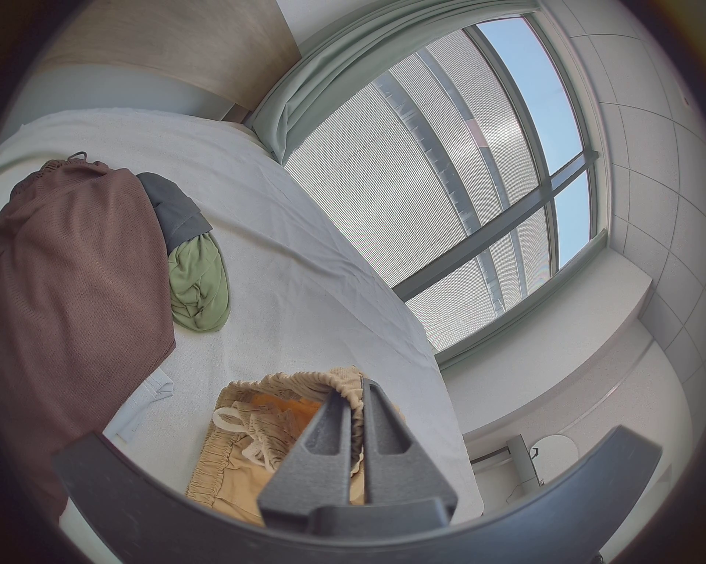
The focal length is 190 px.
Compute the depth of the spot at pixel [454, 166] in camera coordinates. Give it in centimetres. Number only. 104.2
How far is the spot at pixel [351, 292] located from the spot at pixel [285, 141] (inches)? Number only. 33.1
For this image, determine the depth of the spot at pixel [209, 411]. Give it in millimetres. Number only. 156
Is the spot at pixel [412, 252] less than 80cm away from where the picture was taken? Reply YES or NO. NO
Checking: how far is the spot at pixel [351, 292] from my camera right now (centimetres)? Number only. 70.3
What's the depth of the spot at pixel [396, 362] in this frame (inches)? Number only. 26.3
